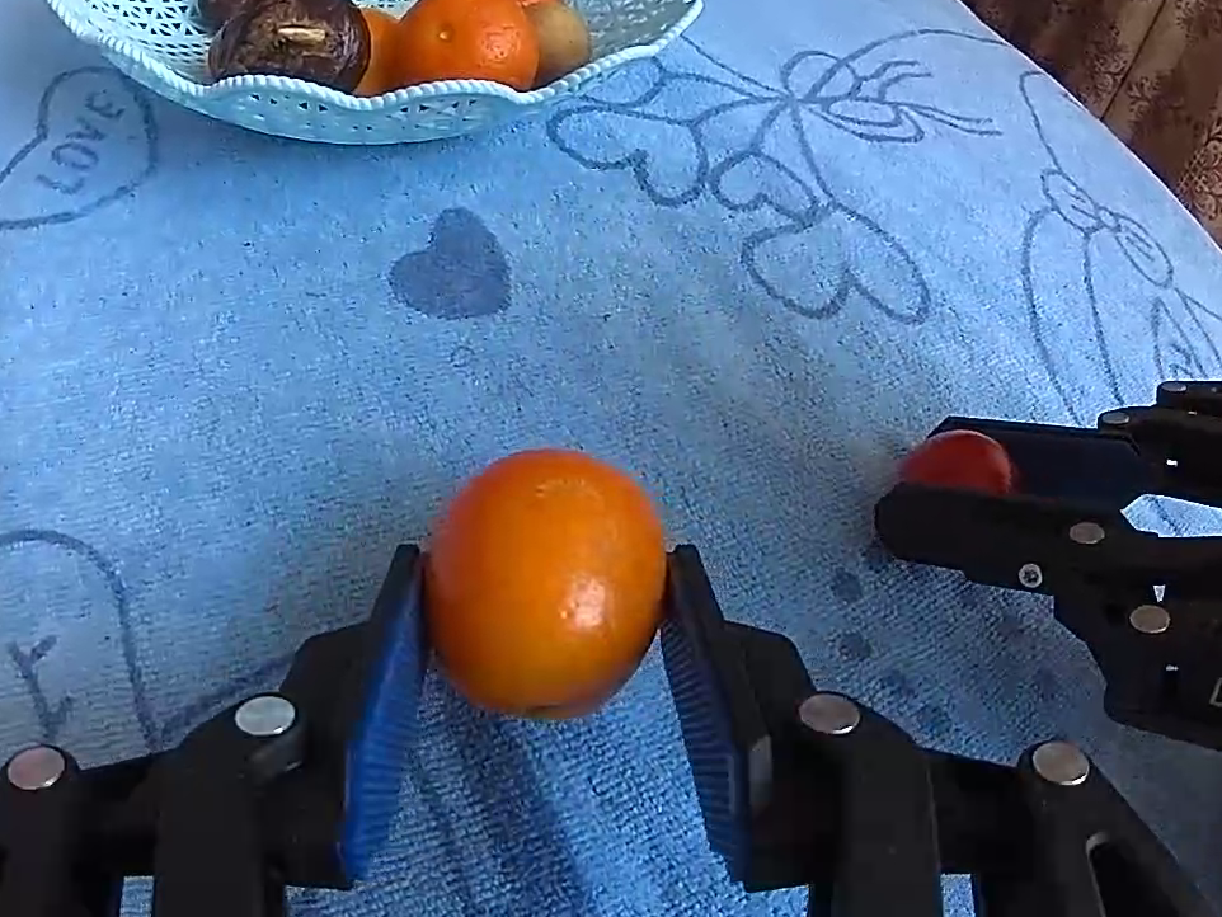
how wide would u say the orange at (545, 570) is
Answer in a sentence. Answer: It's about 34 millimetres across.
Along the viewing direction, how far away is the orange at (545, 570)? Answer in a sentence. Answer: I'd say 103 millimetres.
